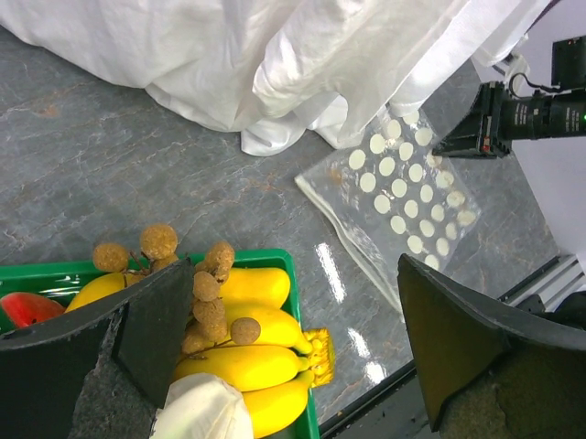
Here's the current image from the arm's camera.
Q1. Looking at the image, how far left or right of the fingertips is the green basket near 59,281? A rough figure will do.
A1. Left: 20 cm

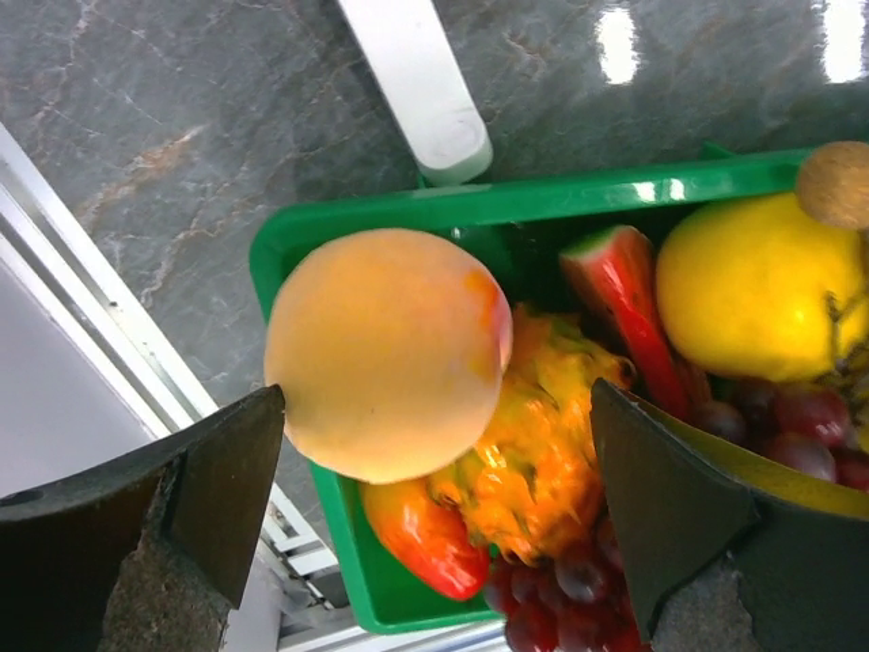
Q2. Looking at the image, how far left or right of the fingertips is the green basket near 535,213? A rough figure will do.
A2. Right: 3 cm

